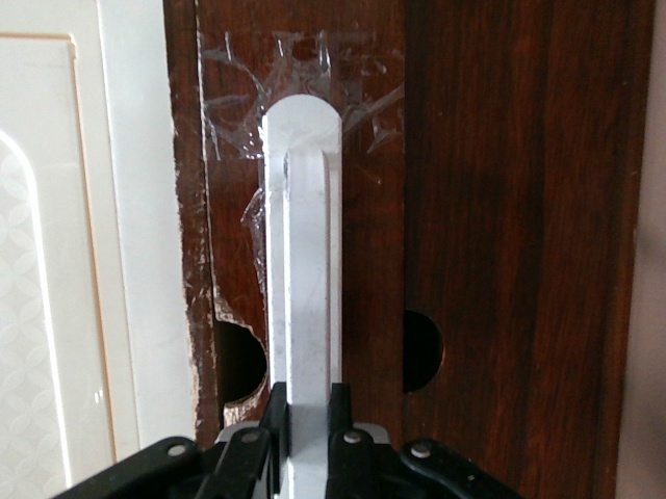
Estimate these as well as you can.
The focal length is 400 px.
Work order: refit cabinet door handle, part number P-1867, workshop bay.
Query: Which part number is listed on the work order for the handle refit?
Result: P-1867
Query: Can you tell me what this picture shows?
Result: A close-up of a pale, round-topped bar-shaped handle against dark reddish-brown wood, with clear tape around it, a cream panel to the left and black gripper jaws at the bottom edge.
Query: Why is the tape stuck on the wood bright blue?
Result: The tape isn't blue; it's clear and see-through.
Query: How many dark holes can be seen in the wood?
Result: Two dark holes can be seen in the wood.
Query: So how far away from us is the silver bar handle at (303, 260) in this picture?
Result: 140 mm
